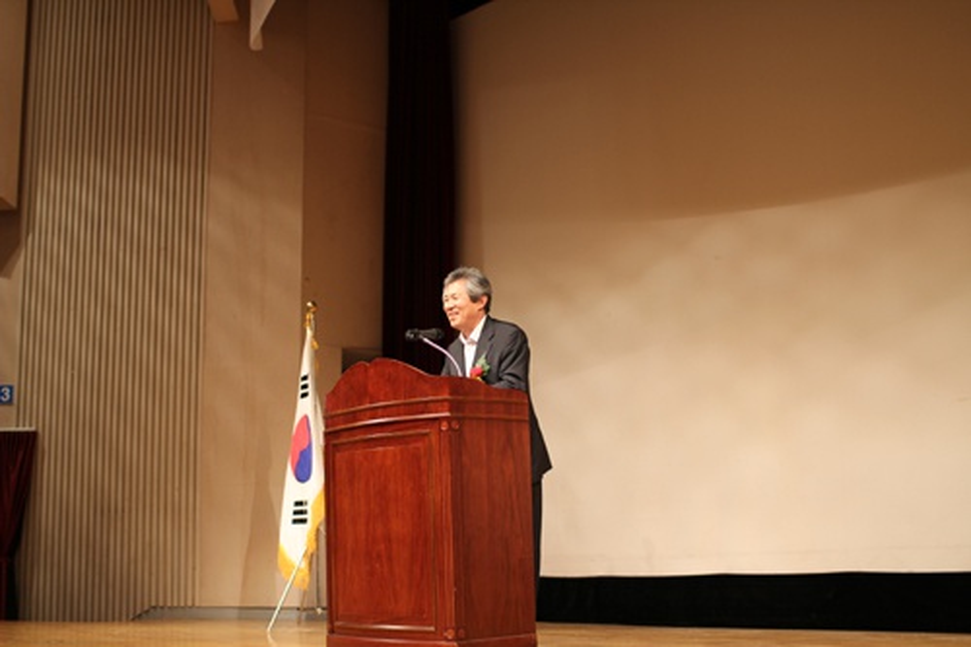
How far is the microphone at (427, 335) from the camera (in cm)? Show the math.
Edges: (404, 334), (445, 334)
Physical size across the view ≈ 11.5 cm
Size in pixels = 445 - 404 = 41 px
Focal length ≈ 1210 px
Distance = focal length × physical size / size in pixels = 1210 × 11.5 / 41 = 339.4 cm
